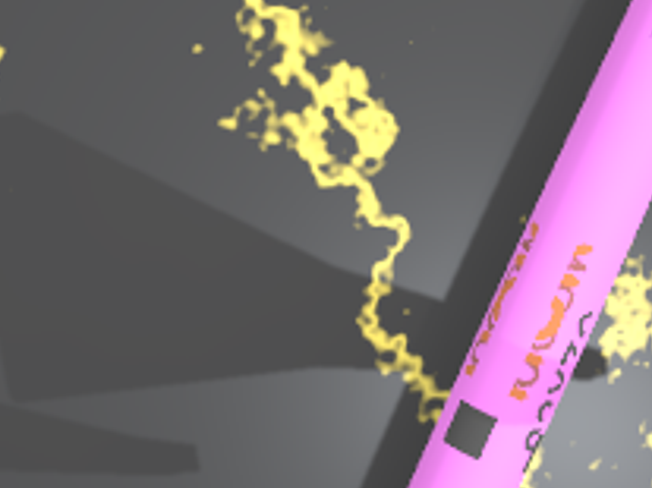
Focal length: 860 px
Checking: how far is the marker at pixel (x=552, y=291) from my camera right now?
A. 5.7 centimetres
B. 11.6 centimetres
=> B.
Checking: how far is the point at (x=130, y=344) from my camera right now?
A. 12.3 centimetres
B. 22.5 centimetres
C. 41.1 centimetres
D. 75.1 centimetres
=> A.
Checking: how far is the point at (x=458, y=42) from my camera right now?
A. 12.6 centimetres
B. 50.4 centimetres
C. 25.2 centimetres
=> A.
